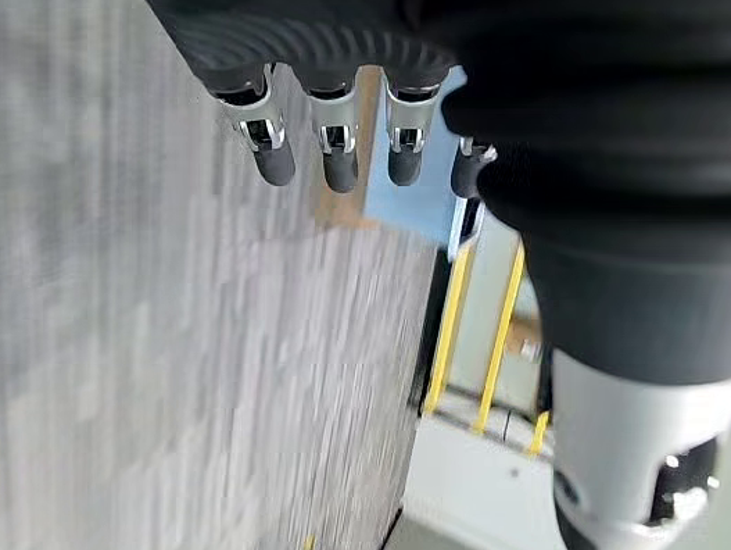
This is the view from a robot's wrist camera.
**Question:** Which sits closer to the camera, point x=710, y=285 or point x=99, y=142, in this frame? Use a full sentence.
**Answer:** Checking point x=710, y=285 against point x=99, y=142, the one with less depth is point x=710, y=285.

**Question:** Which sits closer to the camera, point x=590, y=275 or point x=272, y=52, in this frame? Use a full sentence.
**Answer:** Checking point x=590, y=275 against point x=272, y=52, the one with less depth is point x=590, y=275.

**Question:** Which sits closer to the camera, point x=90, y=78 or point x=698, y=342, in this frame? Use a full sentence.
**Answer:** Checking point x=90, y=78 against point x=698, y=342, the one with less depth is point x=698, y=342.

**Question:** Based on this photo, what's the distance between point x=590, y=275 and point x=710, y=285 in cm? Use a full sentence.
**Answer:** Point x=590, y=275 and point x=710, y=285 are 1.3 cm apart.

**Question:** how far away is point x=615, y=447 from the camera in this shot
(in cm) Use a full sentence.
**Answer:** The image puts point x=615, y=447 at a depth of 7.1 cm.

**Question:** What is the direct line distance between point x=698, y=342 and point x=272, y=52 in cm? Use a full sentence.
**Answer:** The distance from point x=698, y=342 to point x=272, y=52 is 9.2 cm.

